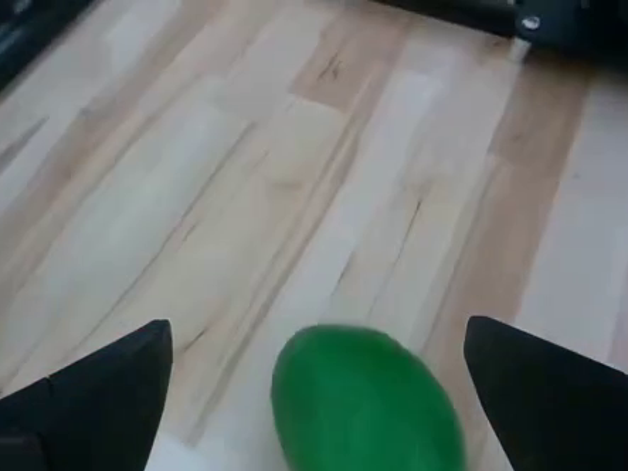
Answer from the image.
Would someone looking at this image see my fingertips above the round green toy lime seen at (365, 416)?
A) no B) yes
B)
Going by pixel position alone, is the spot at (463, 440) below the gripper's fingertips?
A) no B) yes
B)
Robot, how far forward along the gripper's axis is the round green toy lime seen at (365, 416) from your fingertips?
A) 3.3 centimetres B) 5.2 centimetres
A)
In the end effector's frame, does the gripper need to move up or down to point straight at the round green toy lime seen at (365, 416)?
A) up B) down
B)
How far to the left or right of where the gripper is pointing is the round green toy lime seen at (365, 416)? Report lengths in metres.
Right by 0.020 metres.
